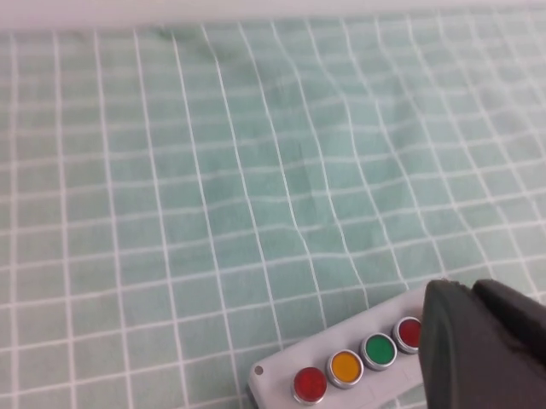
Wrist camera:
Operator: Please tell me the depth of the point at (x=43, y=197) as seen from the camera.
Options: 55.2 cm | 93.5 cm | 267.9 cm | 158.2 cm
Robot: 55.2 cm
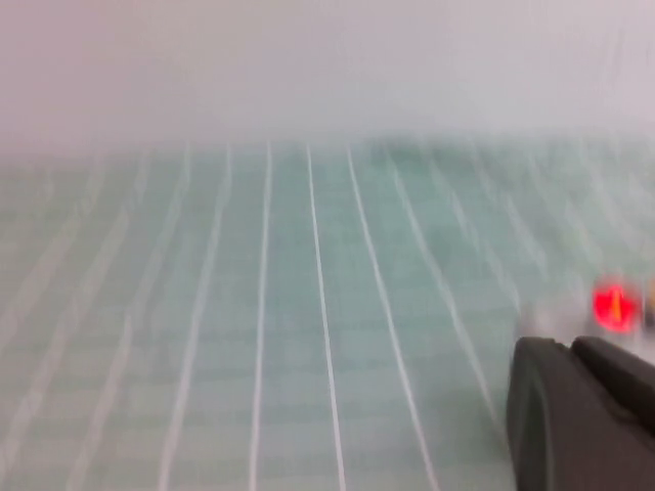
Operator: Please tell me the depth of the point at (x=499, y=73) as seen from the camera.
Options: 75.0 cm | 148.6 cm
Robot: 75.0 cm
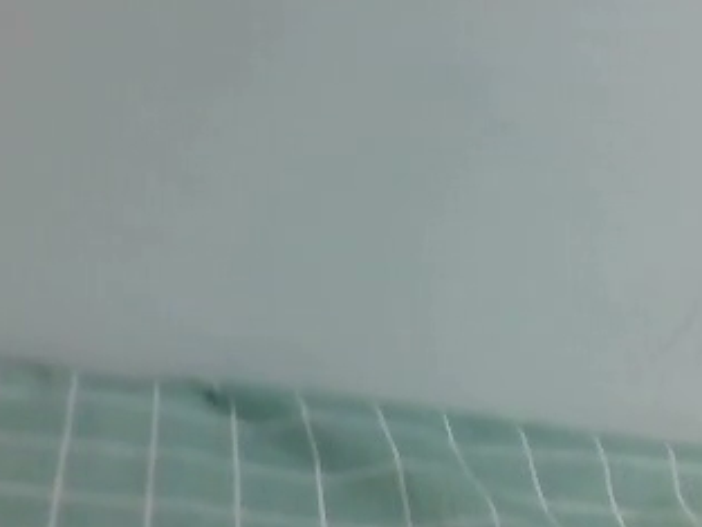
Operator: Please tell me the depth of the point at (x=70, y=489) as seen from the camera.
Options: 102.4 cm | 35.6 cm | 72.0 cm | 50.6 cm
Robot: 72.0 cm
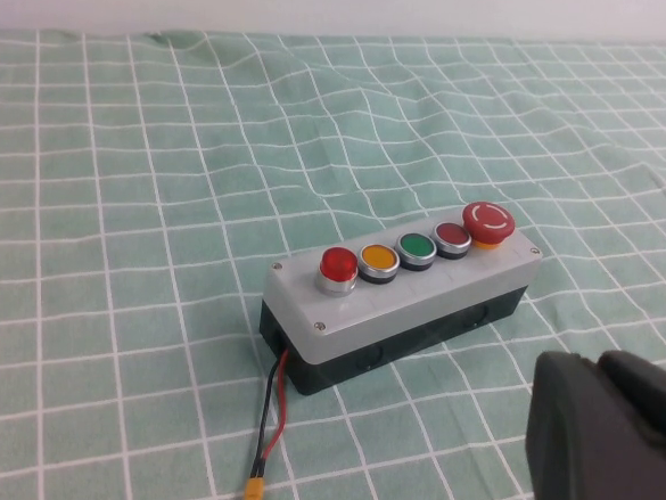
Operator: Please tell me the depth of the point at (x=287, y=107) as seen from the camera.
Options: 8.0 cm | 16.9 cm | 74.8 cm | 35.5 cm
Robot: 74.8 cm
